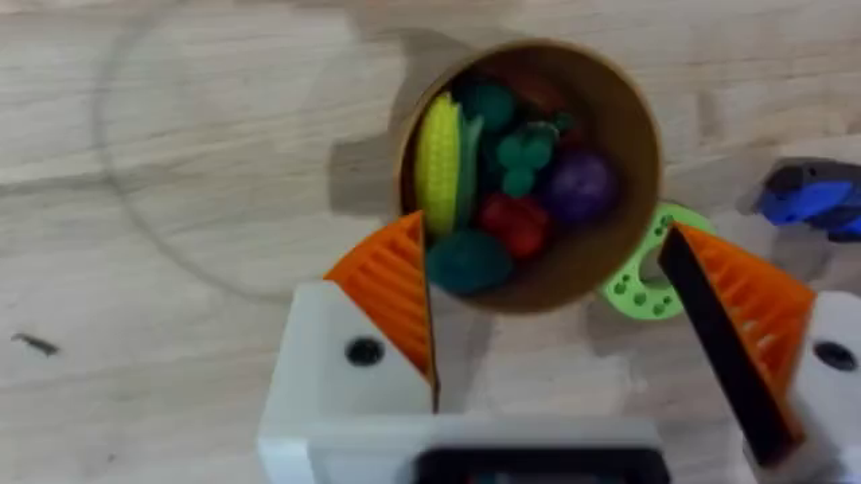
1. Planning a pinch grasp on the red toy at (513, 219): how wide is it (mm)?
30 mm.
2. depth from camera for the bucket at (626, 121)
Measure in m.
0.266 m.
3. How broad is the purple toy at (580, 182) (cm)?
3.9 cm.
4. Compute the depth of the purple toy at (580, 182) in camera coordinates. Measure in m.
0.260 m.
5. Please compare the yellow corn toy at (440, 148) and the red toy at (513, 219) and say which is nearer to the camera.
The yellow corn toy.
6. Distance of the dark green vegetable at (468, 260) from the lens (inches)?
10.8 in.
